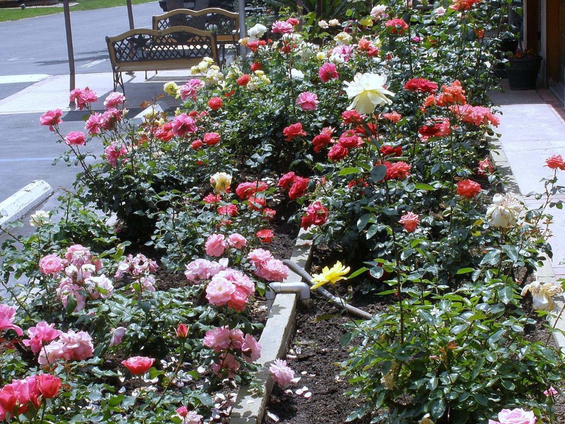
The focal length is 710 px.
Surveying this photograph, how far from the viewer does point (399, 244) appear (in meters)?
2.59

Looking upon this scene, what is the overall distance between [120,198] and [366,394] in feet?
8.01

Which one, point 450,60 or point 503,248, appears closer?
point 503,248

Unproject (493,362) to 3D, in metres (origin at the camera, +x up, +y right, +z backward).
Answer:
(-0.46, 0.64, -2.18)

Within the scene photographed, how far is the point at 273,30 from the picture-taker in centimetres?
602

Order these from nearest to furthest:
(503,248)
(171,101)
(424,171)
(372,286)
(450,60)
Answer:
(503,248) → (372,286) → (424,171) → (450,60) → (171,101)

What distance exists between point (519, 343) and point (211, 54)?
361 inches

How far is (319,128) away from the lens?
5268 millimetres

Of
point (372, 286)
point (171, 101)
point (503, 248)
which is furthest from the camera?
point (171, 101)

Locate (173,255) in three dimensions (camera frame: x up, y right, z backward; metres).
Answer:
(-0.23, -0.56, -3.67)

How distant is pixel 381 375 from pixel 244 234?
1.53m

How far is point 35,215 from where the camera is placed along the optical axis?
3.74 m

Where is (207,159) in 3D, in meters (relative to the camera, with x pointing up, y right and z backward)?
(0.36, -0.51, -4.91)

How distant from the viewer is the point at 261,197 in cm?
386

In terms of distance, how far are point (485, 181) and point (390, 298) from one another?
2.06 metres

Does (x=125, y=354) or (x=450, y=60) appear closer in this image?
(x=125, y=354)

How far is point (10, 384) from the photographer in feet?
6.78

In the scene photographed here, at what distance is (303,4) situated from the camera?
13761 millimetres

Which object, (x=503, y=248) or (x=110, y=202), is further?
(x=110, y=202)

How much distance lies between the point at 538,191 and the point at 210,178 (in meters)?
2.45

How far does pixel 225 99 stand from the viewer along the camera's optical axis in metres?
6.00

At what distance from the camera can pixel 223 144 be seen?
530 centimetres

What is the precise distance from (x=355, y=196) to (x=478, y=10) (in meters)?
3.04
